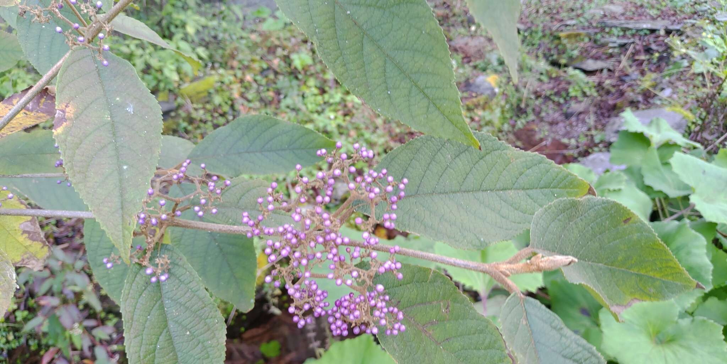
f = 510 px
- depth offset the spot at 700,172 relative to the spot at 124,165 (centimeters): 54.5
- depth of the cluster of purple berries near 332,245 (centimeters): 23.2
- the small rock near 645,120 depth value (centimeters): 111.1
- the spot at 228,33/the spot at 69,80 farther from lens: spot at 228,33
